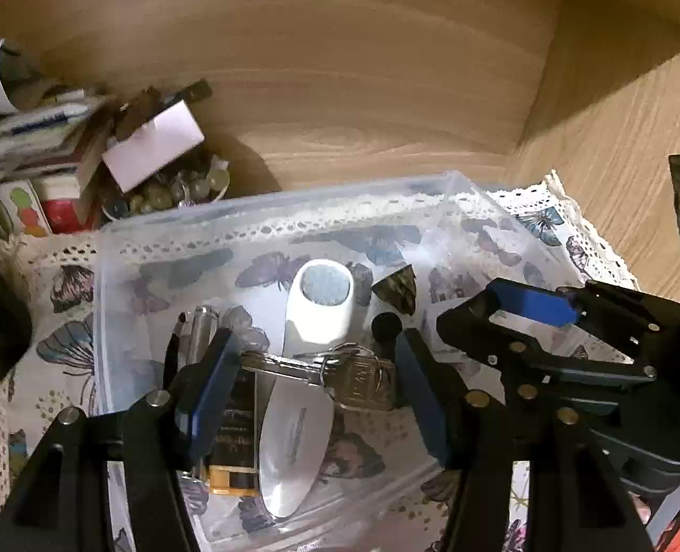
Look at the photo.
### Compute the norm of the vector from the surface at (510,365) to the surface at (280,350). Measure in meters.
It comes to 0.130m.

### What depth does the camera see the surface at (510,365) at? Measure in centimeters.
It's 11.3cm away.

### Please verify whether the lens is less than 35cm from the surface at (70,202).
yes

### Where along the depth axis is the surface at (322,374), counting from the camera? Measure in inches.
I'd say 4.5in.

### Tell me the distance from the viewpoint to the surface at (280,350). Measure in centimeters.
Maybe 19.1cm.

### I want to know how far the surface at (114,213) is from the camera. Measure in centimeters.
About 18.8cm.

